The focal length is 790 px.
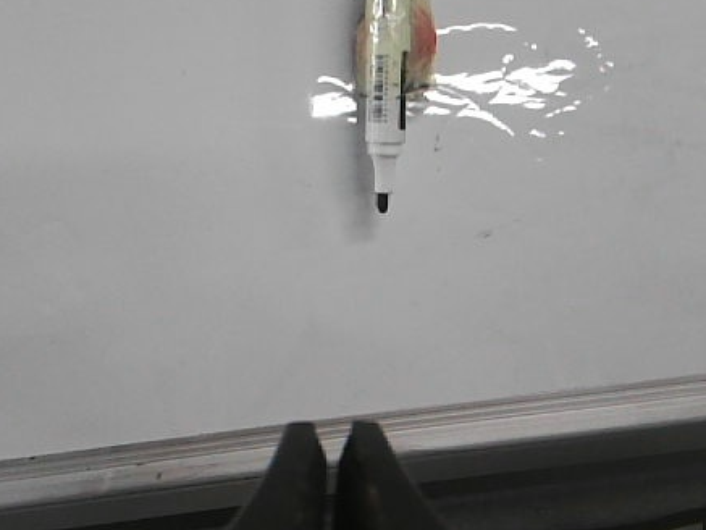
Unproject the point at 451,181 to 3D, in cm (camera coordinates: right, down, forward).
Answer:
(3.8, -3.2, 31.1)

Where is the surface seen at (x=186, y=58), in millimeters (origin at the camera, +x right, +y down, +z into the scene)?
(-62, -76, 294)

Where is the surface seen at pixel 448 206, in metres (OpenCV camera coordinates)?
(0.037, -0.023, 0.312)

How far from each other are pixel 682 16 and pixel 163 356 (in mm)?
239

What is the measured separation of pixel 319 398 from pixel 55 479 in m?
0.11

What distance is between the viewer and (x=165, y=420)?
0.31m

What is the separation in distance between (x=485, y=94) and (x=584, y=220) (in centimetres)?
6.4

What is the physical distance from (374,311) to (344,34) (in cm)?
10.7

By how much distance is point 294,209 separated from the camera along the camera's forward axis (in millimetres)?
306

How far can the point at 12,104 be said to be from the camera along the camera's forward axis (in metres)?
0.29

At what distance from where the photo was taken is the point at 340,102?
30.2 cm

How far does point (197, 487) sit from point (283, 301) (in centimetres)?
8.3

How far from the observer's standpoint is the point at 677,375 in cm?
33.5

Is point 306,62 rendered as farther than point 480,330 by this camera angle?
No

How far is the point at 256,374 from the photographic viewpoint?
1.032 ft

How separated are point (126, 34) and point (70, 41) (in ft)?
0.07

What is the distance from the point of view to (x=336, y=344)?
0.32m

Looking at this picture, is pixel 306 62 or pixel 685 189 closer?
pixel 306 62

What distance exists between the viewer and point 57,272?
30.0 cm

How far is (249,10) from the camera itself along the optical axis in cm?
29.4
